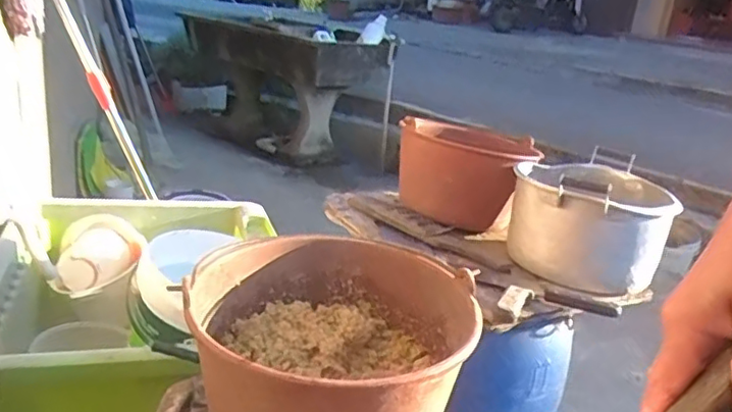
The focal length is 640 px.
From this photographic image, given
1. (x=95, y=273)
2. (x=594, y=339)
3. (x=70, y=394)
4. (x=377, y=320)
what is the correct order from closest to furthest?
(x=377, y=320), (x=70, y=394), (x=95, y=273), (x=594, y=339)

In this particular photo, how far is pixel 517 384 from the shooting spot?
100.4 cm

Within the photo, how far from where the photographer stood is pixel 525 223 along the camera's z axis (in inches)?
41.03

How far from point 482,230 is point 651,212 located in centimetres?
29.5

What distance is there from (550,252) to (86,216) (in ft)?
2.98

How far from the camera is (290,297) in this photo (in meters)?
0.80

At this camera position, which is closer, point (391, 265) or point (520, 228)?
point (391, 265)

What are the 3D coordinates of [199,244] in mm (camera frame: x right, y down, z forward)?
(-281, 64, 1078)

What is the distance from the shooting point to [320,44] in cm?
260.0

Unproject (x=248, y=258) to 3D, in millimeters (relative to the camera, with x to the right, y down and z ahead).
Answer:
(-139, 62, 754)

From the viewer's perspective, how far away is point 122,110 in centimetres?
256.2

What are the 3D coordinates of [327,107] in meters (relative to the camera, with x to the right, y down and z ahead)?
(-0.167, -0.430, 2.794)

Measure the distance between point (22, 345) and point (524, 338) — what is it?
803mm

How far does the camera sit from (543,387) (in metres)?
1.02

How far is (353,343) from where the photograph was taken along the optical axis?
0.75 m

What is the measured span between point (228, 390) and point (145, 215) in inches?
34.70

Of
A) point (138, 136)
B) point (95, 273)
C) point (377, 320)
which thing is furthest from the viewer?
point (138, 136)

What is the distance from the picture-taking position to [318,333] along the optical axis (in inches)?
29.14

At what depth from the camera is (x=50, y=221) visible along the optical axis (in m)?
1.31

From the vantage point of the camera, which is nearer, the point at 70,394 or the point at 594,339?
the point at 70,394

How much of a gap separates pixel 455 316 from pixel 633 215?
38.8 cm

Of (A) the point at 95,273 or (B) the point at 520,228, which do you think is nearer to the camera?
(B) the point at 520,228
